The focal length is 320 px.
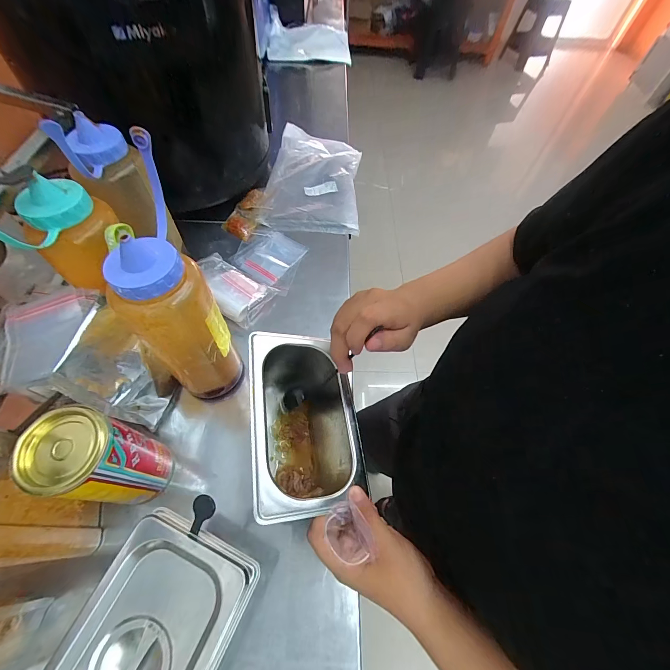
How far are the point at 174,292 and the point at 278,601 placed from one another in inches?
13.07

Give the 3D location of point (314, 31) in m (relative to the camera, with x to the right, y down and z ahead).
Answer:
(-0.067, -1.008, 1.065)

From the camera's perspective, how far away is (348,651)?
1.039ft

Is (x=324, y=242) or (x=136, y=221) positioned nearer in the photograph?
(x=136, y=221)

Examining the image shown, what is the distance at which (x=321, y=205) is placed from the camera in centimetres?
62.0

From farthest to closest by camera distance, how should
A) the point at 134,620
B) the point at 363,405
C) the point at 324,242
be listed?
the point at 363,405 → the point at 324,242 → the point at 134,620

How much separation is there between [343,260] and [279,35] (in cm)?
117.8

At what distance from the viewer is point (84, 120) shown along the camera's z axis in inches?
14.03

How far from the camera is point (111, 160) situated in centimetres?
37.0

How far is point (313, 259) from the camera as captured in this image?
57.2cm

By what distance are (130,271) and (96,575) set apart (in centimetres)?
35.2

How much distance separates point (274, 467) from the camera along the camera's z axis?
36.6cm

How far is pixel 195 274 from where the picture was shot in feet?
1.006

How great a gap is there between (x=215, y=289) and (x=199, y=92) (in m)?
0.368

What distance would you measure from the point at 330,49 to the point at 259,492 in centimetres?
150.7

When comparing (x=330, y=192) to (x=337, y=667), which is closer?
(x=337, y=667)

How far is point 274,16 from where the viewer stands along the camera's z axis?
1131mm

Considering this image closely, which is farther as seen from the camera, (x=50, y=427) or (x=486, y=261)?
(x=486, y=261)

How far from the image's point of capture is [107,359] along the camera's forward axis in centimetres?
32.0

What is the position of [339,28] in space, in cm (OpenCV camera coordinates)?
(1.7, -114.6, 119.7)

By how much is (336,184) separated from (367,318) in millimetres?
488

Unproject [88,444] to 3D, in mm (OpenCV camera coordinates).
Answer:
(-213, 94, 277)

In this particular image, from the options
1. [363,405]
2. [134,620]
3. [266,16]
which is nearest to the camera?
[134,620]
